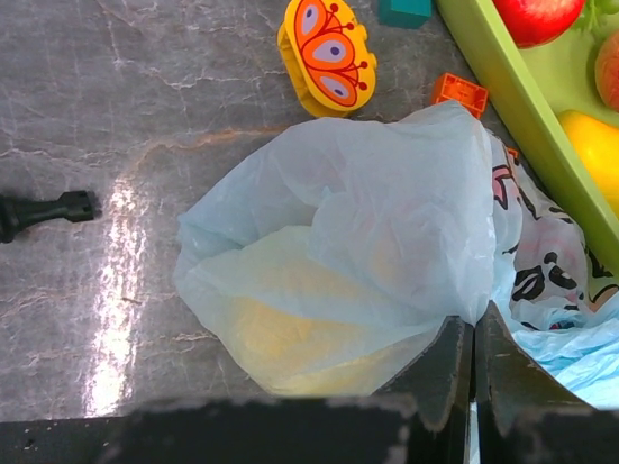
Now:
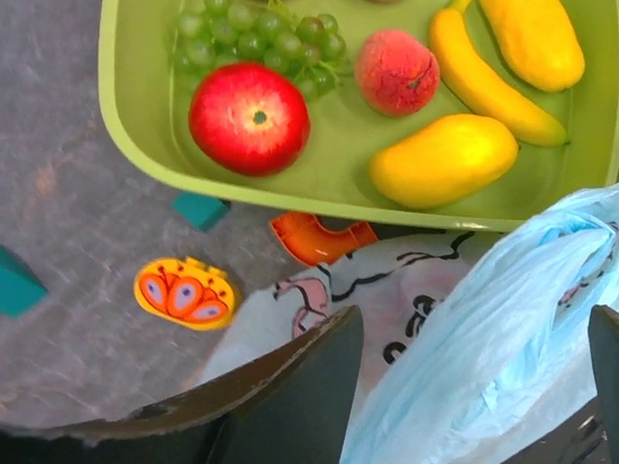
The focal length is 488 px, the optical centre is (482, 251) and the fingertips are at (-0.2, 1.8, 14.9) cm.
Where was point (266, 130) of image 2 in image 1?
out of view
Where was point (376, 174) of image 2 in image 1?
[567, 127]
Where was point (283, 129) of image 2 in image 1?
[558, 13]
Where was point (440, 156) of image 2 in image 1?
out of view
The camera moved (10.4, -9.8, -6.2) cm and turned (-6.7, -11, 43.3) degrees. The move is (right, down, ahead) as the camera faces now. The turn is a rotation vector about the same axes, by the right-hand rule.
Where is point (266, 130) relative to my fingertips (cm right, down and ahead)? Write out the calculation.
Match in image 1: out of view, so can't triangulate
Estimated depth ~ 31.6 cm
Right of the camera = (x - centre x) * depth / focal length = (266 - 482) * 31.6 / 488 = -14.0 cm
Down from the camera = (y - centre y) * depth / focal length = (130 - 251) * 31.6 / 488 = -7.8 cm
Offset = (right, down, depth) - fingertips = (-14.0, -7.8, 31.6) - (-0.2, 1.8, 14.9) = (-13.8, -9.6, 16.7) cm
Between the fingers? no
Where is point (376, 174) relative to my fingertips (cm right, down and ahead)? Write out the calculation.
Match in image 1: (567, 127)
Lens distortion: small
Without the rotation = (567, 127) rotated by (6.7, 11, -43.3) degrees = (524, 2)
Shift in y = 2 - 174 = -172 px
Pixels from centre = 2 - 251 = -249 px
Depth = (focal length * move down - pixels from centre * move ahead) / shift = (488 * (-9.8) - (-249) * (-6.2)) / (-172) = (-4782.4 - 1543.8) / (-172) = -6326.2 / (-172) = 36.8 cm
Right of the camera = (x - centre x) * depth / focal length = (376 - 482) * 36.8 / 488 = -8.0 cm
Down from the camera = (y - centre y) * depth / focal length = (174 - 251) * 36.8 / 488 = -5.8 cm
Offset = (right, down, depth) - fingertips = (-8.0, -5.8, 36.8) - (-0.2, 1.8, 14.9) = (-7.8, -7.6, 21.9) cm
Between the fingers? no
